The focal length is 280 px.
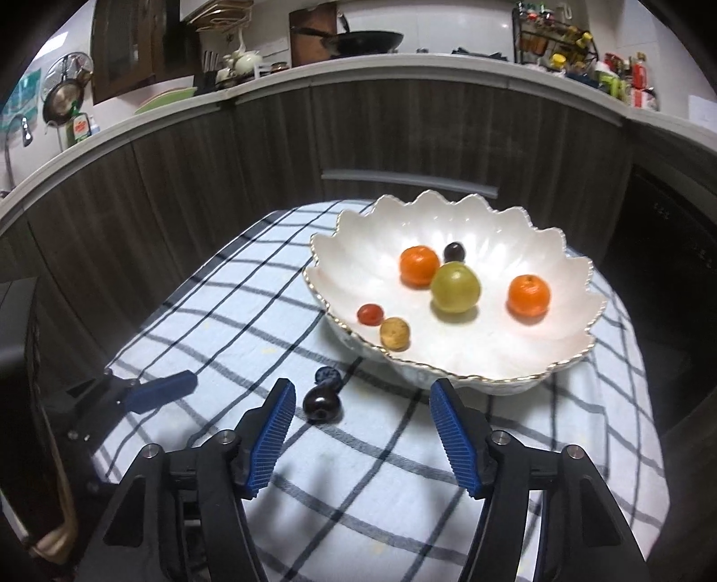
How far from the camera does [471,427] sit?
83 millimetres

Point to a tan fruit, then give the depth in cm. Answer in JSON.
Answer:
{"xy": [395, 334], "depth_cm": 21.8}

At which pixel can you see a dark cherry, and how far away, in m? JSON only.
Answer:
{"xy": [321, 403], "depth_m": 0.183}

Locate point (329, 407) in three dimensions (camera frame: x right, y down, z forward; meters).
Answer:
(-0.023, 0.069, 0.183)

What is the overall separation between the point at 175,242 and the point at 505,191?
107.0 centimetres

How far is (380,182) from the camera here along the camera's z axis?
0.813 meters

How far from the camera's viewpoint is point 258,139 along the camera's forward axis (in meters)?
0.838

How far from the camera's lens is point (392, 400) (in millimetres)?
204

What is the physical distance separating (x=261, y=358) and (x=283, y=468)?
107 millimetres

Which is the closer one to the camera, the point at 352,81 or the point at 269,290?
the point at 269,290

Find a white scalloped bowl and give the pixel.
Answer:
(448, 374)

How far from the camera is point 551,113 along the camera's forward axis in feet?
1.508

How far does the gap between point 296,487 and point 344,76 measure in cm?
91.4

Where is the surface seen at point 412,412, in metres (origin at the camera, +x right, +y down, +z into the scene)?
(0.037, 0.078, 0.195)

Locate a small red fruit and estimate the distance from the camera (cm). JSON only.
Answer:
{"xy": [370, 314], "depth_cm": 24.2}

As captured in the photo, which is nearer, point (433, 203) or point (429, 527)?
point (429, 527)

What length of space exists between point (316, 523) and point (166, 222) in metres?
0.947

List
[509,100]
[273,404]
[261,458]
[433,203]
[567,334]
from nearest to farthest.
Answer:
[261,458], [273,404], [567,334], [433,203], [509,100]

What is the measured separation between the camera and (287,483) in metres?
0.155

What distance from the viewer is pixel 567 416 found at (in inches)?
6.54

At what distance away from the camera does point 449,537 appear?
0.397 feet
